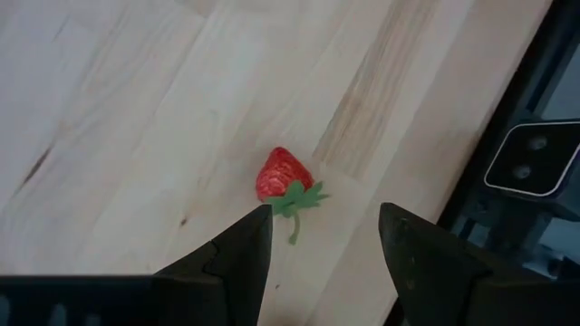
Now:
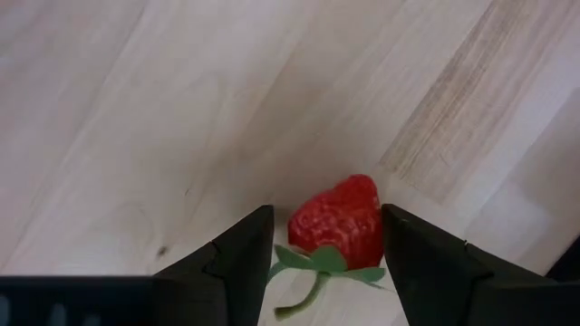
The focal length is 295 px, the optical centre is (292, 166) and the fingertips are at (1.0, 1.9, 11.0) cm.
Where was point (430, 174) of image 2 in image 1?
[344, 160]
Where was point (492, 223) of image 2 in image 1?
[390, 188]
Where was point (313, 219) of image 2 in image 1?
[271, 178]
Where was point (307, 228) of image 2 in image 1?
[269, 184]
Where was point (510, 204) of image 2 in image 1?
[400, 176]
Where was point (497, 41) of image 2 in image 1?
[368, 82]
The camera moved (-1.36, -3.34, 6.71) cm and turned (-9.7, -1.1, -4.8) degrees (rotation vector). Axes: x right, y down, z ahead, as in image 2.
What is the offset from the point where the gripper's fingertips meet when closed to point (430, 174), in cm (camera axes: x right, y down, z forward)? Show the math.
Same point in image 1: (344, 160)
Lens distortion: small
With the camera's turn undone = (344, 160) rotated by (9.7, 1.1, 4.8) degrees = (353, 114)
Parallax in x = 353 - 430 = -77 px
Pixels from centre = 353 - 292 = 61 px
Depth = (focal length * move right - pixels from centre * move ahead) / parallax = (295 * (-1.36) - 61 * 6.71) / (-77) = (-401.2 - 409.31) / (-77) = -810.51 / (-77) = 10.5 cm
Right of the camera = (x - centre x) * depth / focal length = (430 - 292) * 10.5 / 295 = 4.9 cm
Down from the camera = (y - centre y) * depth / focal length = (174 - 166) * 10.5 / 295 = 0.3 cm
Offset = (right, down, depth) - fingertips = (4.9, 0.3, 10.5) - (1.0, 1.9, 11.0) = (3.9, -1.6, -0.5) cm
Between the fingers? maybe
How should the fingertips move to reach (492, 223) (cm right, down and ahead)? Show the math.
Same point in image 1: (390, 188)
Lens distortion: small
With the camera's turn undone = (390, 188) rotated by (9.7, 1.1, 4.8) degrees = (396, 146)
Parallax in x = 396 - 492 = -96 px
Pixels from centre = 396 - 292 = 104 px
Depth = (focal length * move right - pixels from centre * move ahead) / parallax = (295 * (-1.36) - 104 * 6.71) / (-96) = (-401.2 - 697.84) / (-96) = -1099.04 / (-96) = 11.4 cm
Right of the camera = (x - centre x) * depth / focal length = (492 - 292) * 11.4 / 295 = 7.7 cm
Down from the camera = (y - centre y) * depth / focal length = (223 - 166) * 11.4 / 295 = 2.2 cm
Offset = (right, down, depth) - fingertips = (7.7, 2.2, 11.4) - (1.0, 1.9, 11.0) = (6.7, 0.3, 0.4) cm
Between the fingers? no
